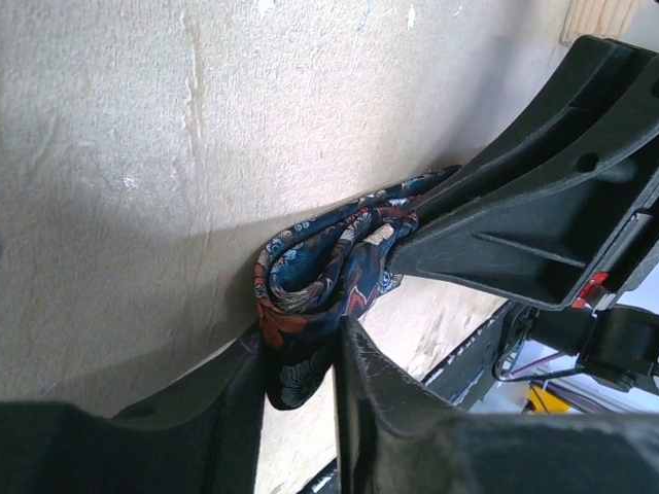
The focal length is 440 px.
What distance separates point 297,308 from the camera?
13.2cm

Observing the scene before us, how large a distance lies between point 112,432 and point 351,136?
5.31 inches

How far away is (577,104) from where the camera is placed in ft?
0.575

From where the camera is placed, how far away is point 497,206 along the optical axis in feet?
0.540

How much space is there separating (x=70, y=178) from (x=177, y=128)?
27mm

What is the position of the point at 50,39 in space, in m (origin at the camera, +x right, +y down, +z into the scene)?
(-0.051, -0.038, 0.080)

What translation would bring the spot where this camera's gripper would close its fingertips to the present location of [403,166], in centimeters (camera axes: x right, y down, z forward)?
(3.9, -6.2, 4.7)

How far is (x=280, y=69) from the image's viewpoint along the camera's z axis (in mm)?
124

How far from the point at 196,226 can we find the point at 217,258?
0.014 m

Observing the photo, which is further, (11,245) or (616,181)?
(616,181)

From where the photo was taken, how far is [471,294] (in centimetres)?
35.3

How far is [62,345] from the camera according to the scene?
10.3cm

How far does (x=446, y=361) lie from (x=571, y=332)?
0.747 feet

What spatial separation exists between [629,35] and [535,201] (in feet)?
0.292

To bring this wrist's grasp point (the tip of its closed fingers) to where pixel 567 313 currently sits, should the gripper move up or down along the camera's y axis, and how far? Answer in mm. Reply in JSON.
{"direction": "down", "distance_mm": 51}

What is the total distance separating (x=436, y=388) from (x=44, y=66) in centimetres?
34.6

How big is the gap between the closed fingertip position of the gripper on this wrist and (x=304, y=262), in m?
0.021

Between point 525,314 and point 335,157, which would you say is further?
point 525,314

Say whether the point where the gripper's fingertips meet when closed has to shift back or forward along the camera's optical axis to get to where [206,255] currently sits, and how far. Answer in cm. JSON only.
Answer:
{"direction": "back", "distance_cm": 2.1}

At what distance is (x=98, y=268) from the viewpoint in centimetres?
10.3

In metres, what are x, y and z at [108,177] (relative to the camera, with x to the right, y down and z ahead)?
(-0.049, -0.015, 0.098)

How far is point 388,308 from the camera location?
0.783 ft

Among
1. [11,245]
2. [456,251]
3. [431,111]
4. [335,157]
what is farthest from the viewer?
[431,111]

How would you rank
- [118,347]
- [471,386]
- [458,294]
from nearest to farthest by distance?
[118,347], [458,294], [471,386]

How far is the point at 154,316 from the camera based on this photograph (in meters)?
0.120

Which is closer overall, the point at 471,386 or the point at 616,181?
the point at 616,181

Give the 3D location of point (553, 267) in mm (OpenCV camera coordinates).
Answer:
(96, 9, 188)
